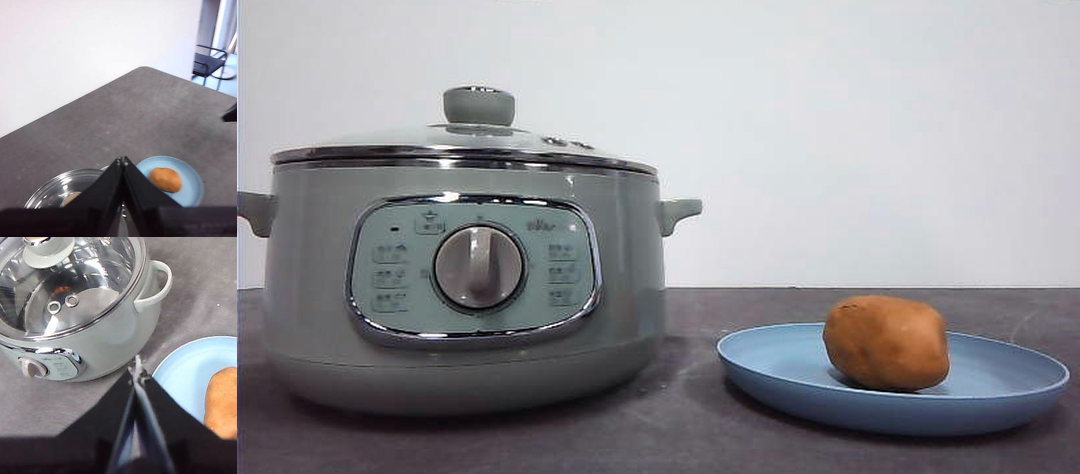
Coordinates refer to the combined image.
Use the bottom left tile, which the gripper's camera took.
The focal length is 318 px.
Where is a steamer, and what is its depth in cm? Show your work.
Location: (117, 336)
Edges: (4, 349), (143, 239)
Size in pixels = sqrt((143 - 4)^2 + (349 - 239)^2) = 177 px
Real size: about 22.9 cm
Depth = focal length * real size / size in pixels = 318 * 22.9 / 177 = 41.1 cm
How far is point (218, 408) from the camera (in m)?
0.355
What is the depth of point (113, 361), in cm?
42.7
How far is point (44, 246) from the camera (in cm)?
38.4
